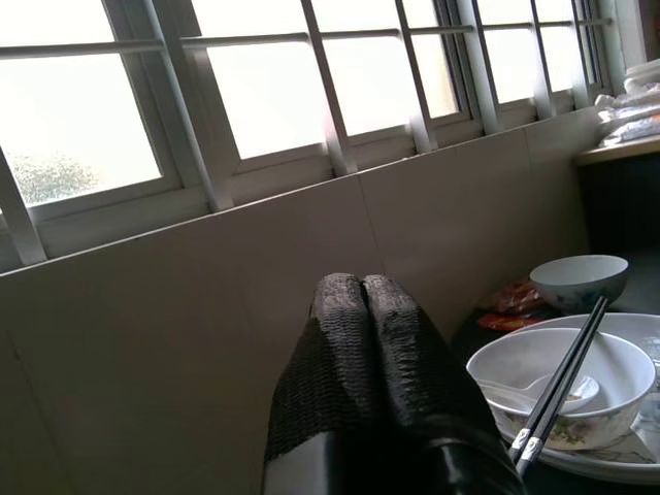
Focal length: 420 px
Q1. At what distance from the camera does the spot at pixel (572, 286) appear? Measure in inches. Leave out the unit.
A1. 18.8

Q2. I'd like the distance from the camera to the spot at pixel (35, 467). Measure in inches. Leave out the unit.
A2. 12.8

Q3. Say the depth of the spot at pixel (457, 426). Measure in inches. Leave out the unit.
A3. 2.4

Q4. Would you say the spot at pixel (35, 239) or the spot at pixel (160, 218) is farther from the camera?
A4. spot at pixel (160, 218)

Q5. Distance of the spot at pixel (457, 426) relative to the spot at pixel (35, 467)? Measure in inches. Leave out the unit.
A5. 15.4

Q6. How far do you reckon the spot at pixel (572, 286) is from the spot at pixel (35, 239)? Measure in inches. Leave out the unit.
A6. 22.0

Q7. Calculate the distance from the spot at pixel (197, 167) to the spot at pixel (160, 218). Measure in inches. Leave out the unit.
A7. 2.8

